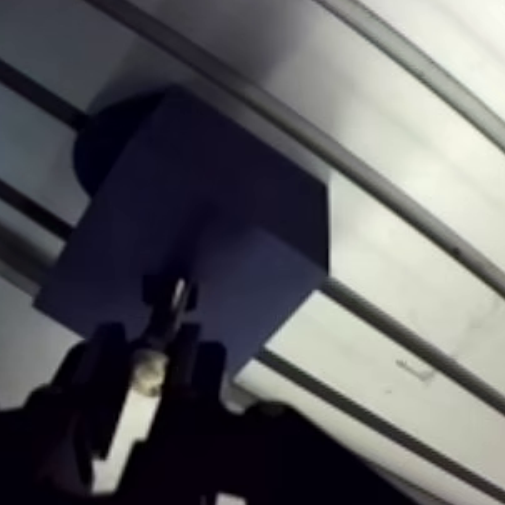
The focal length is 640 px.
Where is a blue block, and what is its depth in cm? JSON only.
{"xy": [207, 212], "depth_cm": 19.0}
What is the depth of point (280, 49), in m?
0.23
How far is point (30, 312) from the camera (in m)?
0.29
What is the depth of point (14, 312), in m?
0.29
